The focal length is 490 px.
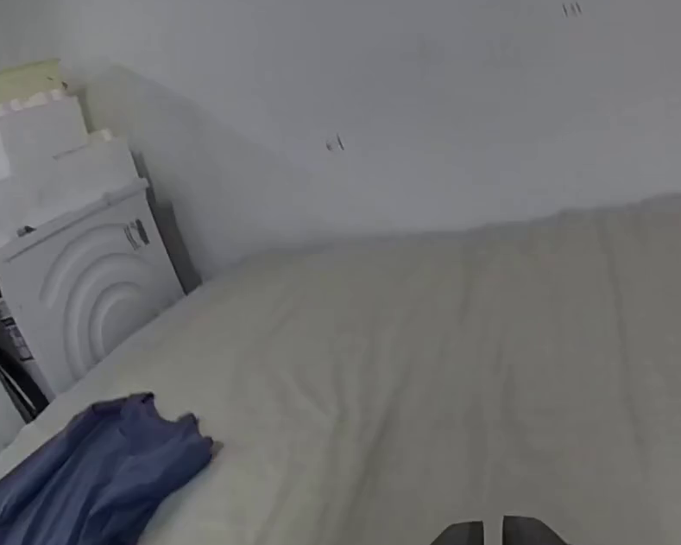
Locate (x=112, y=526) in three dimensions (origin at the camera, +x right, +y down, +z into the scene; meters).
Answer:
(-0.254, 0.245, 0.443)

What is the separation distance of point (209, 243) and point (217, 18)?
0.69 m

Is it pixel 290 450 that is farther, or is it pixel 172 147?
pixel 172 147

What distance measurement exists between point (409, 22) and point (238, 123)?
560 mm

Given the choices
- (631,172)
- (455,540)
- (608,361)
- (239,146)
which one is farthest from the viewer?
(239,146)

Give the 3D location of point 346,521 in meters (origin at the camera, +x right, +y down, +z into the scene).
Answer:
(-0.005, 0.219, 0.407)

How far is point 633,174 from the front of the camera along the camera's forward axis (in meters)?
0.99

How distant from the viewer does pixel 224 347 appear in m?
0.88

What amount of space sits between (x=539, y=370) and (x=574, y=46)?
2.712 feet

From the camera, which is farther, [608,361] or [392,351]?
[392,351]

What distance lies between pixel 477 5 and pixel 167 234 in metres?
1.20

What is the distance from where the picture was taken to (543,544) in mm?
79

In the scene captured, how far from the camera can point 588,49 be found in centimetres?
94.1

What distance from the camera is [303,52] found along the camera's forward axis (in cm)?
123.2

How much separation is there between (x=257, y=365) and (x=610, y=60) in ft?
3.17

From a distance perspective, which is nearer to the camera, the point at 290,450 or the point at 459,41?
the point at 290,450

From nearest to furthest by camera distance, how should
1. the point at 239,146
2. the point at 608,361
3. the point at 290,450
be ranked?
1. the point at 608,361
2. the point at 290,450
3. the point at 239,146

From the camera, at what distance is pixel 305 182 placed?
137.0 cm

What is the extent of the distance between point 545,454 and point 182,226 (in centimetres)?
145.8

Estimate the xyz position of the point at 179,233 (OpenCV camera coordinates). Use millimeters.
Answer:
(-551, -132, 1639)

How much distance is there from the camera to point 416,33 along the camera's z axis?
3.598 ft

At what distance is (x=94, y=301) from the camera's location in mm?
1235

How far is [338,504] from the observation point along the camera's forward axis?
1.407 ft
